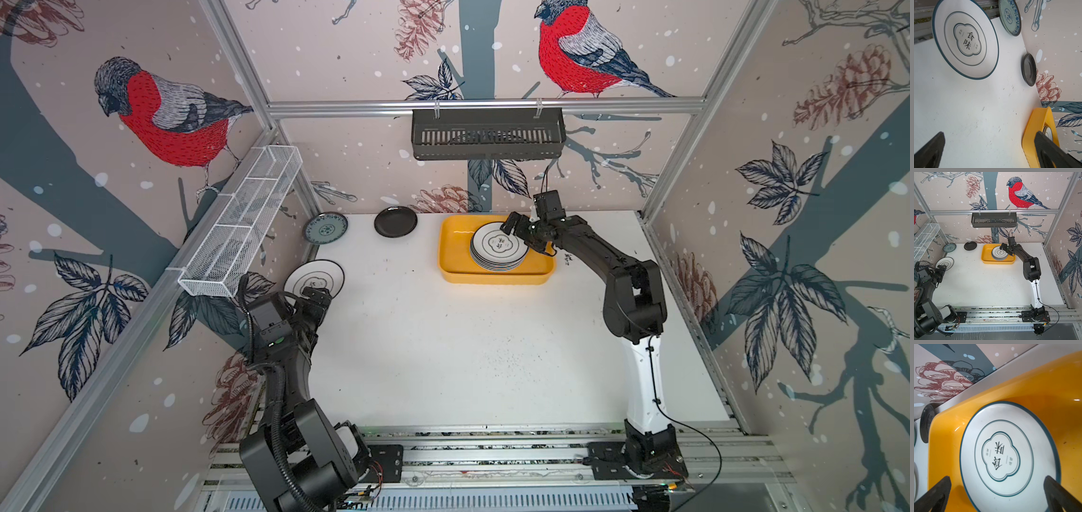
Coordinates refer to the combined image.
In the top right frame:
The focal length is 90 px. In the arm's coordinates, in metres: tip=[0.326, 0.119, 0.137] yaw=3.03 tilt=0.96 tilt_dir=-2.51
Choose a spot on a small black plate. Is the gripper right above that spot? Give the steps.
Small black plate: pixel (1029, 69)
Spot straight below the gripper: (940, 116)
Offset right in the image ≈ 0.407 m
Offset up in the image ≈ 0.153 m
Image right, in the arm's axes = (cos(yaw), sin(yaw)) = (cos(3.03), sin(3.03)) = (-0.994, 0.111)
Image up, in the arm's axes = (-sin(yaw), cos(yaw)) = (-0.111, -0.994)
Move = offset right × image right + offset up × image up = 0.407 × (-0.994, 0.111) + 0.153 × (-0.111, -0.994) = (-0.422, -0.107) m
Target = tip + move = (0.326, 0.119) + (-0.422, -0.107) = (-0.096, 0.012) m
Length of the move = √((-0.422)² + (-0.107)²) = 0.435 m
Lined up (within 0.02 m)? 0.435 ≥ 0.02, so no
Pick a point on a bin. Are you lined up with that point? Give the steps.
Bin: pixel (1038, 123)
Spot straight below the gripper: (940, 116)
Offset right in the image ≈ 0.370 m
Offset up in the image ≈ -0.077 m
Image right, in the arm's axes = (cos(yaw), sin(yaw)) = (cos(3.03), sin(3.03)) = (-0.994, 0.111)
Image up, in the arm's axes = (-sin(yaw), cos(yaw)) = (-0.111, -0.994)
Move = offset right × image right + offset up × image up = 0.370 × (-0.994, 0.111) + (-0.077) × (-0.111, -0.994) = (-0.359, 0.118) m
Target = tip + move = (0.326, 0.119) + (-0.359, 0.118) = (-0.033, 0.237) m
Length of the move = √((-0.359)² + 0.118²) = 0.378 m
Lined up (within 0.02 m)? 0.378 ≥ 0.02, so no
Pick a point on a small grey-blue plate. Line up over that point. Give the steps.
Small grey-blue plate: pixel (1010, 16)
Spot straight below the gripper: (940, 116)
Offset right in the image ≈ 0.241 m
Offset up in the image ≈ 0.330 m
Image right, in the arm's axes = (cos(yaw), sin(yaw)) = (cos(3.03), sin(3.03)) = (-0.994, 0.111)
Image up, in the arm's axes = (-sin(yaw), cos(yaw)) = (-0.111, -0.994)
Move = offset right × image right + offset up × image up = 0.241 × (-0.994, 0.111) + 0.330 × (-0.111, -0.994) = (-0.276, -0.301) m
Target = tip + move = (0.326, 0.119) + (-0.276, -0.301) = (0.050, -0.182) m
Length of the move = √((-0.276)² + (-0.301)²) = 0.408 m
Already lined up (within 0.02 m)? 0.408 ≥ 0.02, so no
